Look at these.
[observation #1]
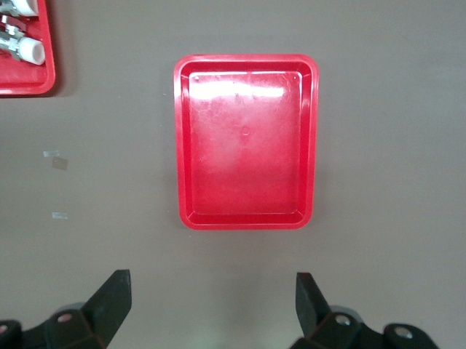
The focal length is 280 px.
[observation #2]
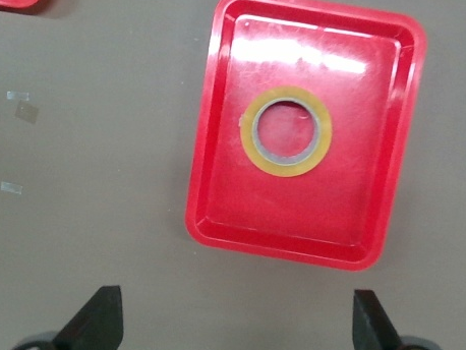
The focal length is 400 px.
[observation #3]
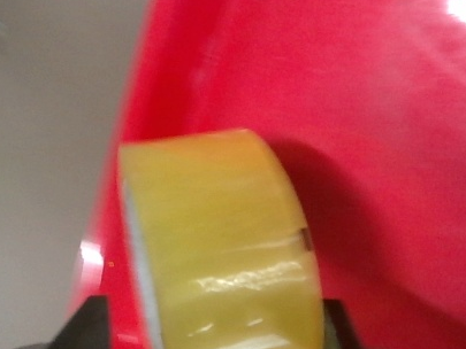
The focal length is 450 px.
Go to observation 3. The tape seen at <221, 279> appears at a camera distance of 12.2 cm.
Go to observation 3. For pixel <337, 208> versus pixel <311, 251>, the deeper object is pixel <337, 208>.
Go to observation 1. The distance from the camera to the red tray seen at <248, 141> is 56.3 cm.
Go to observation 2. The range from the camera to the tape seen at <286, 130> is 52.6 cm.
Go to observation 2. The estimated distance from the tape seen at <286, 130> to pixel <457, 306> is 35.1 cm.
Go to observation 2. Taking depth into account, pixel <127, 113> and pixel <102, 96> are 4.2 cm apart.
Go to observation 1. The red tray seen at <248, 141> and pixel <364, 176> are 25.3 cm apart.
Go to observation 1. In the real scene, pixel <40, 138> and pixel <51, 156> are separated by 3.8 cm, point to point.
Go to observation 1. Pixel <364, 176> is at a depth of 57.8 cm.
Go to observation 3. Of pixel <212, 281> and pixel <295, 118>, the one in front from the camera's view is pixel <212, 281>.
